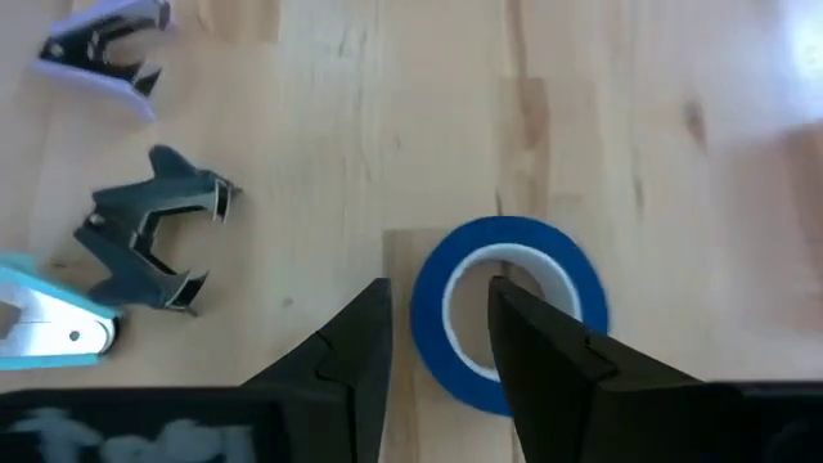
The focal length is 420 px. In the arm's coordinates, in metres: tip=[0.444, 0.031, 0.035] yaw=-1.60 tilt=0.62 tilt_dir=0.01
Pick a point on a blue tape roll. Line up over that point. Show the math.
Blue tape roll: pixel (437, 301)
Where the gripper would land: (444, 309)
Offset right in the picture ~ -0.002 m
Offset up in the picture ~ 0.003 m
Picture right, in the arm's axes = (cos(yaw), sin(yaw)) = (cos(-1.60), sin(-1.60)) = (-0.029, -1.000)
Picture up, in the arm's axes = (-sin(yaw), cos(yaw)) = (1.000, -0.029)
Move = offset right * picture right + offset up * picture up = -0.002 * (-0.029, -1.000) + 0.003 * (1.000, -0.029) = (0.003, 0.002) m
New position = tip + move = (0.444, 0.031) + (0.003, 0.002) = (0.447, 0.033) m
Distance to move = sqrt(0.003**2 + 0.002**2) = 0.004 m
Already lined up (within 0.02 m)? 0.004 < 0.02, so yes
